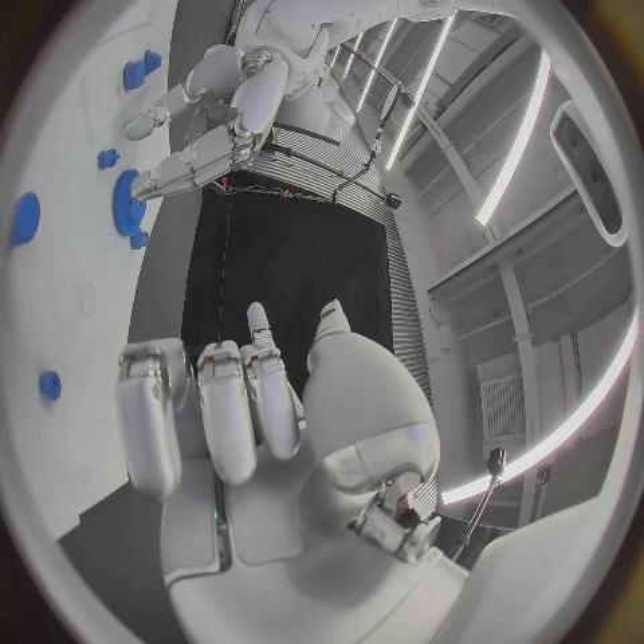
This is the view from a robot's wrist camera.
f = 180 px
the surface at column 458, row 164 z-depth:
148 cm.
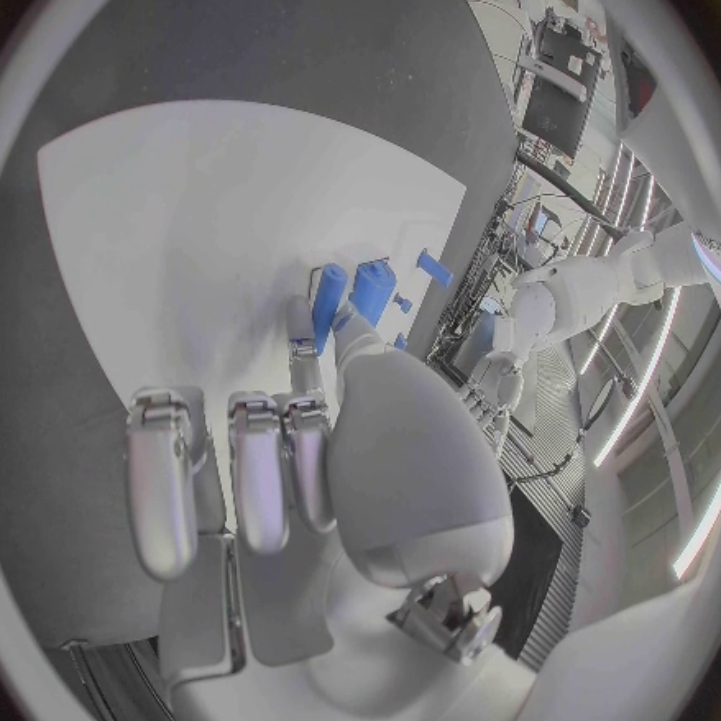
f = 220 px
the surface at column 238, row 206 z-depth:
8 cm.
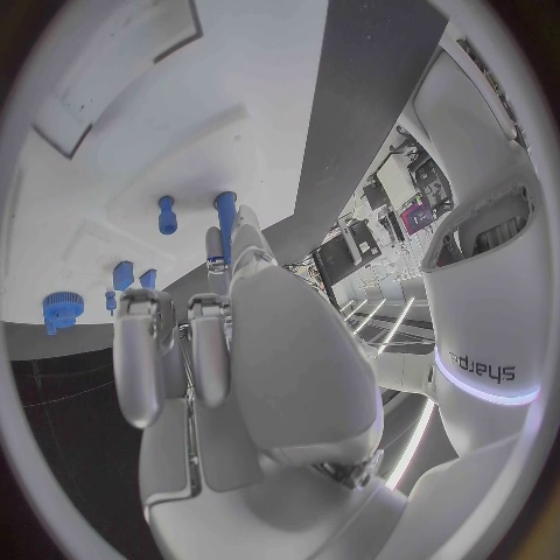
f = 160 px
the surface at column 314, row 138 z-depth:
12 cm.
